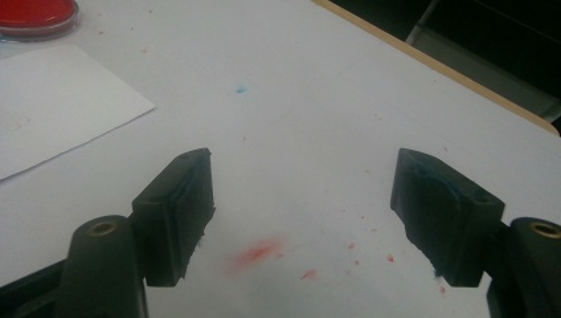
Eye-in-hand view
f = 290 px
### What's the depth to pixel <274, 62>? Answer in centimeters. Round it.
30 centimeters.

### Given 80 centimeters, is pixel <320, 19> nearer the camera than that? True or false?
True.

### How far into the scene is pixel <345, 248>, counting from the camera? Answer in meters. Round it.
0.18 meters.

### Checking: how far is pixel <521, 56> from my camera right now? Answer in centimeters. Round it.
135 centimeters.

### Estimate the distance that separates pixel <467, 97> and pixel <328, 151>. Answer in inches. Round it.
10 inches.

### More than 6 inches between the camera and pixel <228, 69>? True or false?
True.

